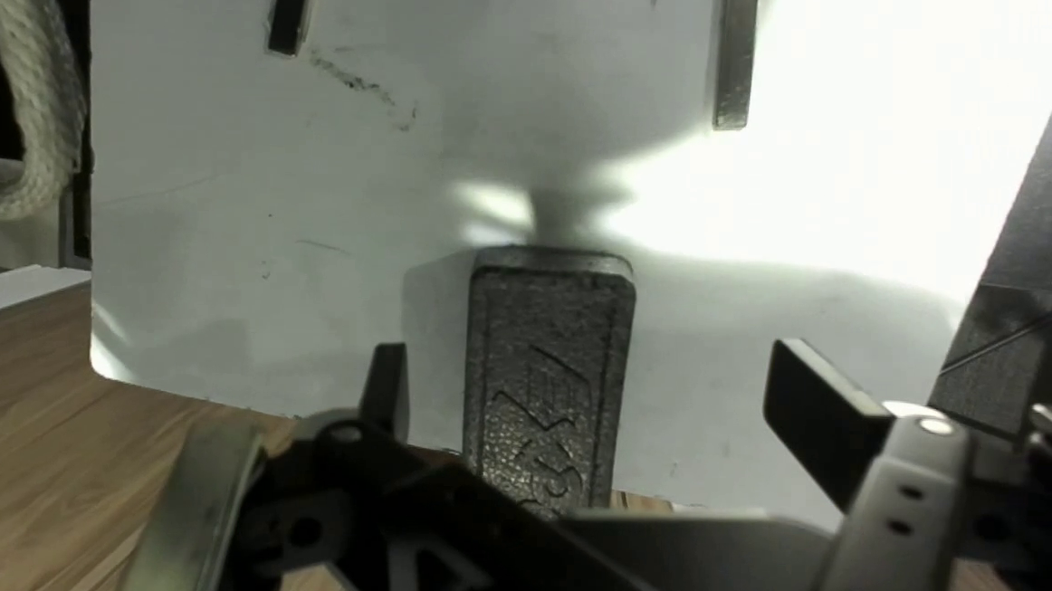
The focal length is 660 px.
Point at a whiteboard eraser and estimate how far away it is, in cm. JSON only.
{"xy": [549, 332], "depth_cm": 20.3}
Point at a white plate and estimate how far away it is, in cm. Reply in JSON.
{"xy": [273, 243], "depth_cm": 24.0}
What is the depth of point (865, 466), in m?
0.124
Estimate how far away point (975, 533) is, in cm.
11.6
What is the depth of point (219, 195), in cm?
23.9
